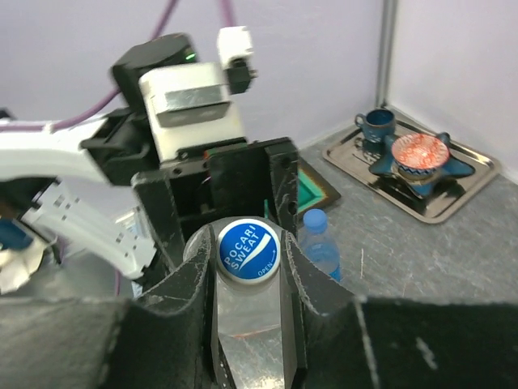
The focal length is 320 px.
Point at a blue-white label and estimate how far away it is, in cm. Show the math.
Location: (248, 242)
Opposite edges: (249, 219), (249, 280)
Size in pixels = 280 − 219 = 61 px
True size ≈ 2.5 cm
Depth = focal length × true size / size in pixels = 320 × 2.5 / 61 = 13.1 cm
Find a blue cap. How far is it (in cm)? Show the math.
Location: (316, 218)
Opposite edges: (303, 221), (326, 221)
Size in pixels = 326 − 303 = 23 px
True size ≈ 3.2 cm
Depth = focal length × true size / size in pixels = 320 × 3.2 / 23 = 44.5 cm
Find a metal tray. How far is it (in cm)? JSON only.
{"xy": [432, 210], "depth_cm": 67.1}
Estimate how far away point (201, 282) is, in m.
0.089
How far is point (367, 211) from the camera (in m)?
0.707
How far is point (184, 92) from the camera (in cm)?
16.6
